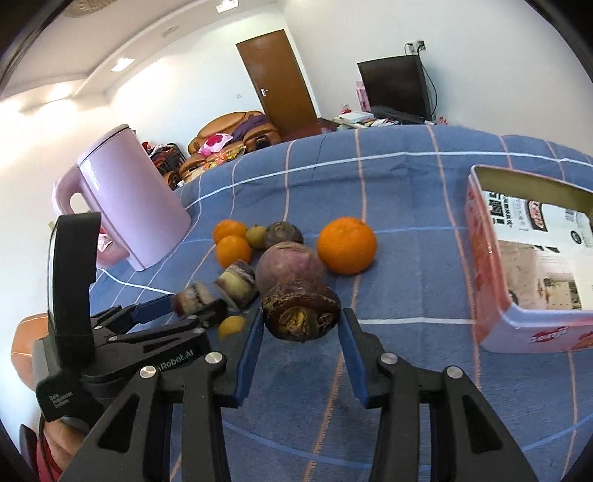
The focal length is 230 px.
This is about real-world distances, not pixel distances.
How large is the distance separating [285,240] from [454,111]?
1453mm

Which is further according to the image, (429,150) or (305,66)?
(305,66)

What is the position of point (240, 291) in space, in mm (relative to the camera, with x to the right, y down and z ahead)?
(-45, 28, 171)

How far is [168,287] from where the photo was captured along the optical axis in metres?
0.24

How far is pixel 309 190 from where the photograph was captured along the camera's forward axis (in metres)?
0.25

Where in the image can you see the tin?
(519,323)

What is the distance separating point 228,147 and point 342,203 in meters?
3.05

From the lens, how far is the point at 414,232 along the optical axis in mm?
183

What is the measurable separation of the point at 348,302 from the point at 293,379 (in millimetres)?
66

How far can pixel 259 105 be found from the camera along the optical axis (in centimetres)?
334.7

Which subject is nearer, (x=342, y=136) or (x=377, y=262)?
(x=377, y=262)

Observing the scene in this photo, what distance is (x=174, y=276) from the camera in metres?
0.26

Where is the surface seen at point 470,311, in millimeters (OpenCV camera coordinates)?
(116, 38, 119)

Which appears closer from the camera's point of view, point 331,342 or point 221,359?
point 221,359

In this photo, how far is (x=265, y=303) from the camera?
0.374 feet

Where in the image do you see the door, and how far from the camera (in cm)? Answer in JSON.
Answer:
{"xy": [278, 82], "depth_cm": 313.9}

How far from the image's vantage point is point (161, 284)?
0.25 metres

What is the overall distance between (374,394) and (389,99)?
1.85 metres

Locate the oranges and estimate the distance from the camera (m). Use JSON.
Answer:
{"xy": [347, 245], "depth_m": 0.161}

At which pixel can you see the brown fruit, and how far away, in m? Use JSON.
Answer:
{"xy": [300, 315], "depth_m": 0.106}

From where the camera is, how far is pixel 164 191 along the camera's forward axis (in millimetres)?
304
